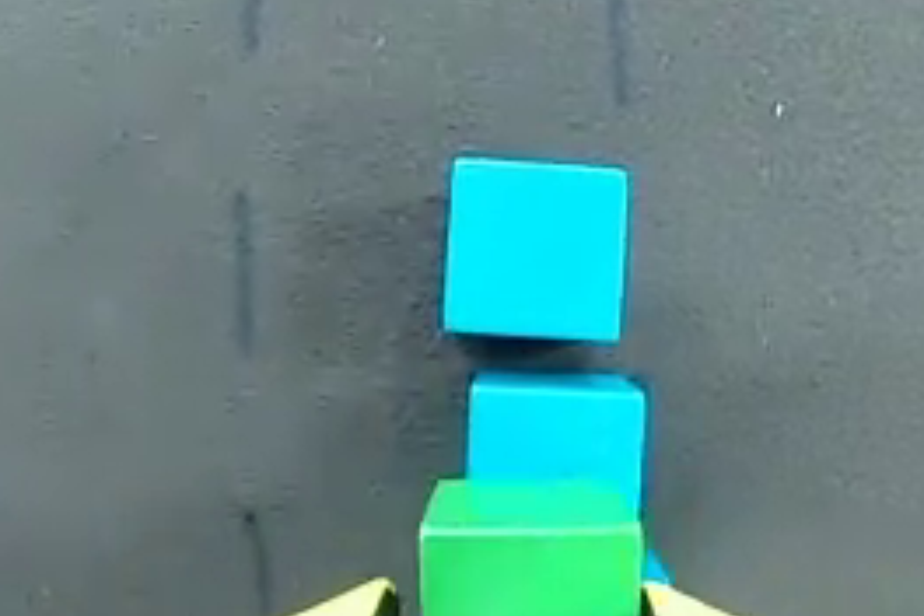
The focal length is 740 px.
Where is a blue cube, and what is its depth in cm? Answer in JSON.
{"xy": [537, 229], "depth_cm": 12.5}
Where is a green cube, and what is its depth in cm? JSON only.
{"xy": [530, 568], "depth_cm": 9.4}
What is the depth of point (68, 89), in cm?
15.2
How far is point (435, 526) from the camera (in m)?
0.094
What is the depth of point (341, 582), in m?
0.152
